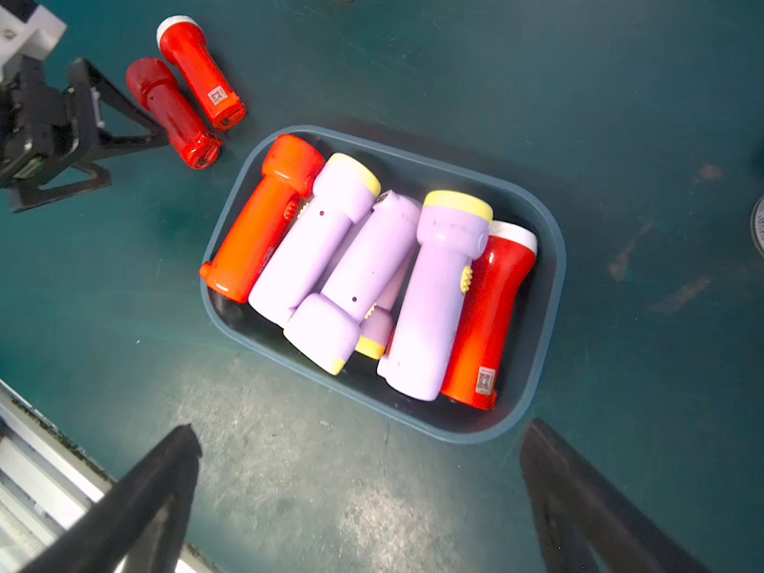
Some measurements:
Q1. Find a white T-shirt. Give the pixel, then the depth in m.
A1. I'd need a view that shows the white T-shirt, and this one doesn't.

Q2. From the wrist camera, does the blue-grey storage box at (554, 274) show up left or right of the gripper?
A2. Right.

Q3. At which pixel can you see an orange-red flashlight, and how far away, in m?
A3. (260, 223), 0.271 m

